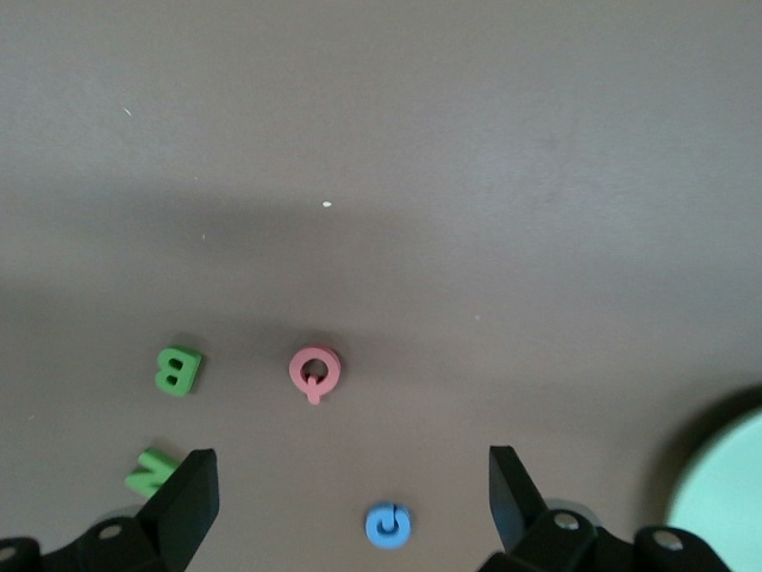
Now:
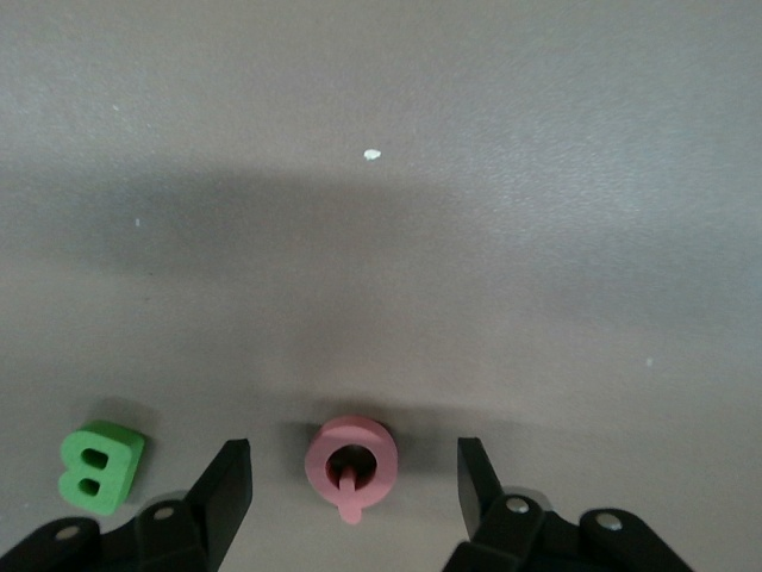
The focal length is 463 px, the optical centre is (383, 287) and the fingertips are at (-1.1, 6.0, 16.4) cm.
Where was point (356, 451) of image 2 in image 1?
[318, 362]
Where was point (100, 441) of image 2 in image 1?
[179, 354]
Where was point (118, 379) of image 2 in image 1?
[188, 321]
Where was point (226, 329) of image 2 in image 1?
[249, 295]
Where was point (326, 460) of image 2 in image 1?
[301, 366]
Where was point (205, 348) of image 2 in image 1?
[237, 305]
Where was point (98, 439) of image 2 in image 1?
[178, 353]
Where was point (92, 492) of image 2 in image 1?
[173, 383]
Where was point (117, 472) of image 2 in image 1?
[187, 372]
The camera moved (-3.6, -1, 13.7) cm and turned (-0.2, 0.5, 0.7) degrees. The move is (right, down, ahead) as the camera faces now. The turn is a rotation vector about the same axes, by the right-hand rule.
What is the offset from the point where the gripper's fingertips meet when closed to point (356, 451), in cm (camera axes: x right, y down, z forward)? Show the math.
In image 1: (318, 362)
Lens distortion: small
With the camera's turn undone = (318, 362) rotated by (0.2, -0.5, -0.7) degrees = (315, 361)
Disparity in y = 361 - 451 = -90 px
Pixels from centre = 361 - 287 = 74 px
Depth = (focal length * move down - pixels from centre * move ahead) / disparity = (463 * (-1) - 74 * 13.7) / (-90) = (-463 - 1013.8) / (-90) = -1476.8 / (-90) = 16.4 cm
Right of the camera = (x - centre x) * depth / focal length = (356 - 383) * 16.4 / 463 = -1.0 cm
Down from the camera = (y - centre y) * depth / focal length = (451 - 287) * 16.4 / 463 = 5.8 cm
From the fingertips = (right, down, depth) - fingertips = (-1.0, 5.8, 16.4) - (-1.1, 6.0, 16.4) = (0.1, -0.2, 0.0) cm
If I closed now, would that point be between the fingertips? yes
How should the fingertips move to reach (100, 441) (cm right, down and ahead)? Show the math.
In image 1: (179, 354)
Lens distortion: small
With the camera's turn undone = (179, 354) rotated by (0.2, -0.5, -0.7) degrees = (175, 355)
Disparity in y = 355 - 441 = -86 px
Pixels from centre = 355 - 287 = 68 px
Depth = (focal length * move down - pixels from centre * move ahead) / disparity = (463 * (-1) - 68 * 13.7) / (-86) = (-463 - 931.6) / (-86) = -1394.6 / (-86) = 16.2 cm
Right of the camera: about -10.0 cm
Down from the camera: about 5.5 cm
From the fingertips = (right, down, depth) - fingertips = (-10.0, 5.5, 16.2) - (-1.1, 6.0, 16.4) = (-8.9, -0.5, -0.2) cm
If I closed now, would that point be between the fingertips? no
